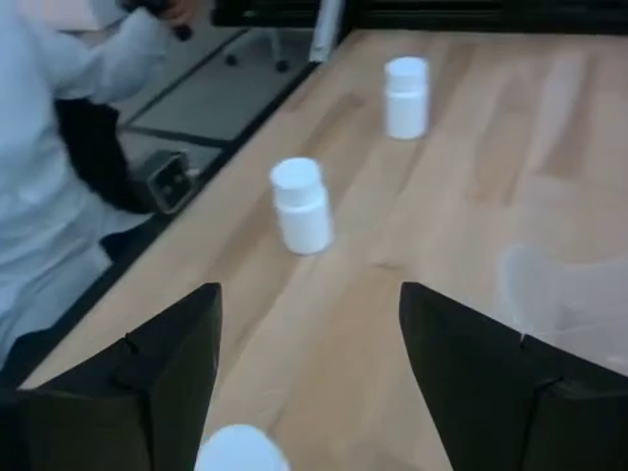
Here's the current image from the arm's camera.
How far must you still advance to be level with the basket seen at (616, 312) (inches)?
5.4
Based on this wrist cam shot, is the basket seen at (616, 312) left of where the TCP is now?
no
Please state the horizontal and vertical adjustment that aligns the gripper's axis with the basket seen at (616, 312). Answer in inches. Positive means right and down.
8.0, 3.3
